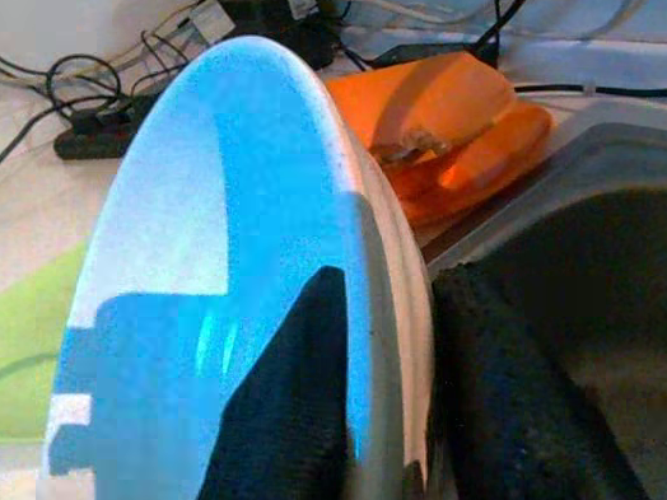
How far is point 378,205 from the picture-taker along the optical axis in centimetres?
7.4

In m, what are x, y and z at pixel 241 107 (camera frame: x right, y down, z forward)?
(-0.026, -0.040, 0.145)

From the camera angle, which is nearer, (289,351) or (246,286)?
(289,351)

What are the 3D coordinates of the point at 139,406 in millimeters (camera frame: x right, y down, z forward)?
(-70, 57, 188)

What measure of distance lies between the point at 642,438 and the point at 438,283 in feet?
1.26

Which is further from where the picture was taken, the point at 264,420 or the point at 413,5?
the point at 413,5

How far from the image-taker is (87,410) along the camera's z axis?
0.19 m

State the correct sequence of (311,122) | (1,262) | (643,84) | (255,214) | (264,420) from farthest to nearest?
1. (1,262)
2. (643,84)
3. (255,214)
4. (311,122)
5. (264,420)

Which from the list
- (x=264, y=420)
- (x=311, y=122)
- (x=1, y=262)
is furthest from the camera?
(x=1, y=262)

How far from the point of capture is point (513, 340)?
2.69 inches

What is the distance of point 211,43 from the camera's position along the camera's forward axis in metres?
0.70

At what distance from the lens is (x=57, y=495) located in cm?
17.1

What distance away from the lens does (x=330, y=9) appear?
0.69 metres

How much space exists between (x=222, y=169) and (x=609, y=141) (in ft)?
1.06

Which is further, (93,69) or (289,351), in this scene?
(93,69)

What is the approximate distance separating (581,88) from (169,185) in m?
0.39

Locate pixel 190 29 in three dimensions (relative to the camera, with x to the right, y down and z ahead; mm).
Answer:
(-203, -313, 734)

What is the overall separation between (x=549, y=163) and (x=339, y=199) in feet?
1.13

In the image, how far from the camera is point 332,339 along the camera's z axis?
0.07 meters

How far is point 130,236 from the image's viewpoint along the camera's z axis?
0.19 m

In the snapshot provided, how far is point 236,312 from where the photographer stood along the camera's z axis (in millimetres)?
188

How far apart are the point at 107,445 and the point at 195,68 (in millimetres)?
131

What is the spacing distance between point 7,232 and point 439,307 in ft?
1.94
